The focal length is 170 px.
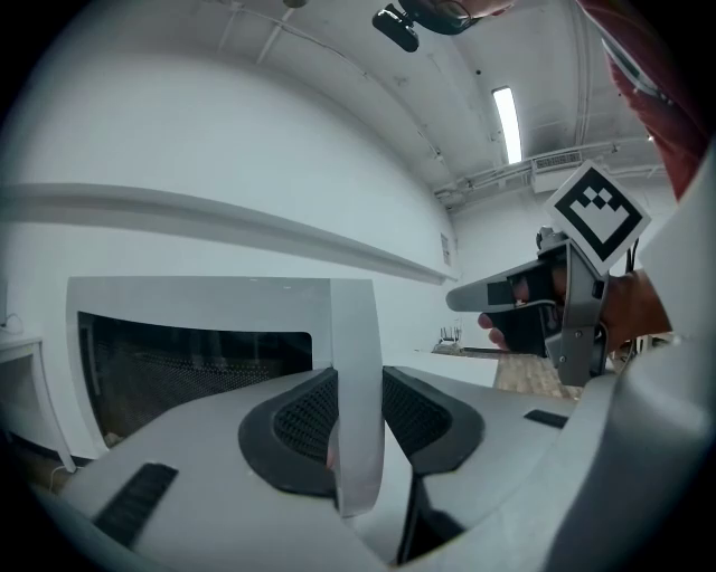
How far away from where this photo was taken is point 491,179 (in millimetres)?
2227

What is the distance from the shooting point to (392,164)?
1808mm

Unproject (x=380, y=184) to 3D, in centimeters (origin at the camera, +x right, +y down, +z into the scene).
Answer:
(21.4, -102.7, 157.2)

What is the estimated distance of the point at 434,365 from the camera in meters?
0.58

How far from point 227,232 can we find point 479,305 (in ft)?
3.49

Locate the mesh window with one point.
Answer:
[190, 359]

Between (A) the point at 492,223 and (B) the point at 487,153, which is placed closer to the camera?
(B) the point at 487,153

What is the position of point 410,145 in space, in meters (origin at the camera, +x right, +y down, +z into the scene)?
(0.671, -1.874, 1.835)

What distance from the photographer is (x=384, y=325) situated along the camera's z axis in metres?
1.56

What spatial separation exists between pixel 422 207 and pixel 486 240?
1683mm

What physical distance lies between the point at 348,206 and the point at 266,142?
2.351ft

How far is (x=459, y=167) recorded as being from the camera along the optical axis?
2255 millimetres

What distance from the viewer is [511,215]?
7.871 ft

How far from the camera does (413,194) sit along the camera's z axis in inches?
82.78

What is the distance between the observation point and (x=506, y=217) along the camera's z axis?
2.48m

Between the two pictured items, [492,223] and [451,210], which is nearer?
[492,223]

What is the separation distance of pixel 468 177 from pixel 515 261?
5.634 feet
